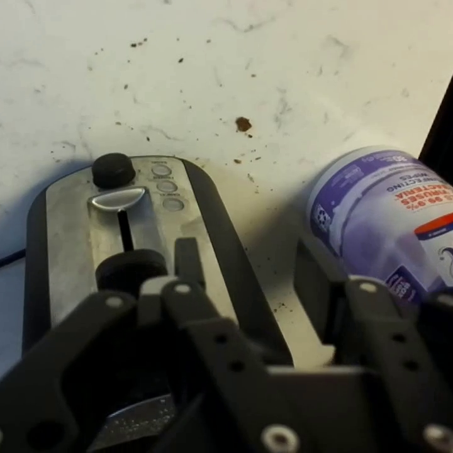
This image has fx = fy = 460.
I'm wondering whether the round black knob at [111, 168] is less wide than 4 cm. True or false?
true
